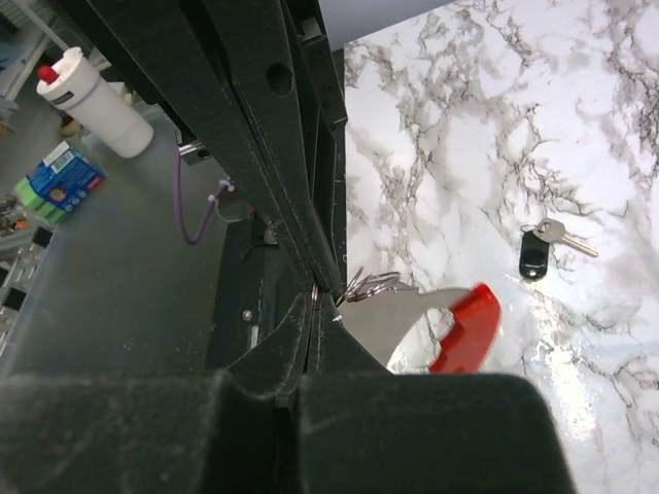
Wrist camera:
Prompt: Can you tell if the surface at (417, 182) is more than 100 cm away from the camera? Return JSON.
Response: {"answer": false}

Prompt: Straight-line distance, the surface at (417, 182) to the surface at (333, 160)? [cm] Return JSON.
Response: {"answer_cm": 27.6}

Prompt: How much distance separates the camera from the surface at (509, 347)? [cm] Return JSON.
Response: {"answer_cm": 32.3}

